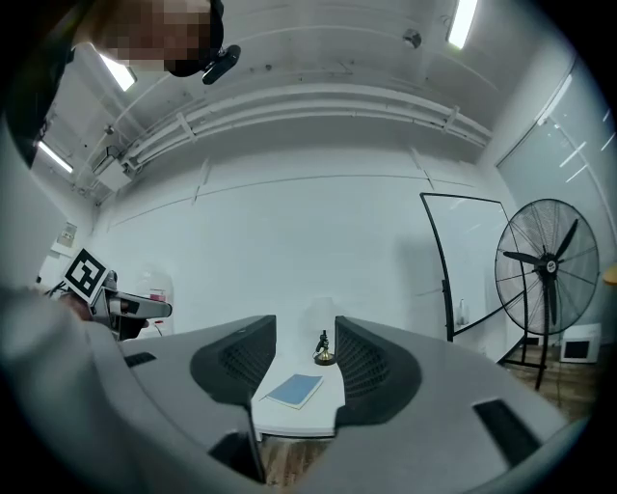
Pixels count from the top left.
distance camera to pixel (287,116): 1.191 m
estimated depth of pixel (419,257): 0.997 m
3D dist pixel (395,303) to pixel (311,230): 0.830 m
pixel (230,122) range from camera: 1.159 m
